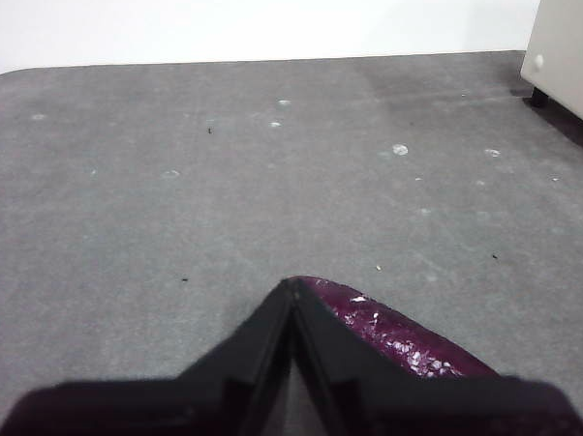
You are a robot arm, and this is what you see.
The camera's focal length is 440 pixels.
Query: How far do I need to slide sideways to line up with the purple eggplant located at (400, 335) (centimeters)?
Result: right 5.1
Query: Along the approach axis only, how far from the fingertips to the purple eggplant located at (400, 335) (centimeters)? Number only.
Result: 7.0
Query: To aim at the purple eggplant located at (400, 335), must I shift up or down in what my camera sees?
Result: down
